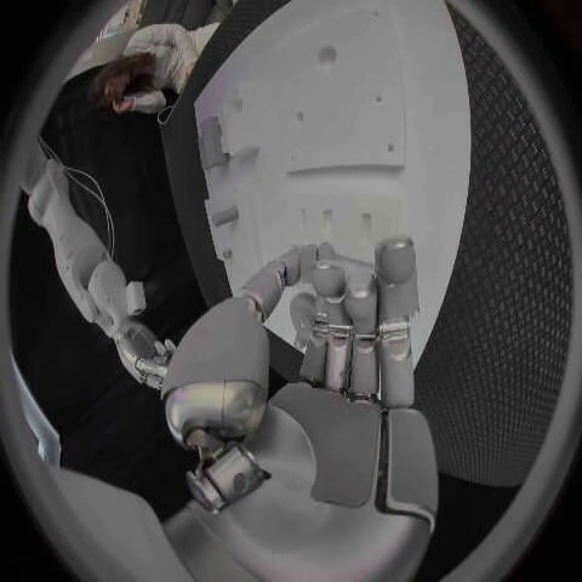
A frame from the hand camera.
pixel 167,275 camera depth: 1097 millimetres
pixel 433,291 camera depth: 114 millimetres
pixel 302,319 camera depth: 212 millimetres
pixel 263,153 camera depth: 168 millimetres
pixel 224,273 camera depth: 386 millimetres
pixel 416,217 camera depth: 104 millimetres
